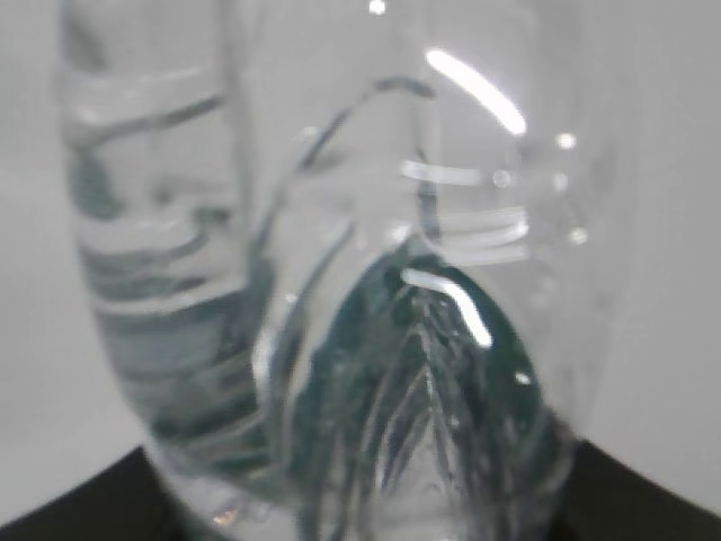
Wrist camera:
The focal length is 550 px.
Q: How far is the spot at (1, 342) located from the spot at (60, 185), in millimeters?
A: 79 millimeters
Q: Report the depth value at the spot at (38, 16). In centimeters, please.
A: 26.3 centimeters
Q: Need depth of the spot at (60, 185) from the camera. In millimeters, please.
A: 277 millimeters
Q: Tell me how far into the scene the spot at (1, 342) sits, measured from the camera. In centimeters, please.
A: 25.0 centimeters
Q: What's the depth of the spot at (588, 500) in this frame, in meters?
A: 0.066 meters
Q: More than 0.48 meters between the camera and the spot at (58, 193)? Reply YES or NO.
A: NO
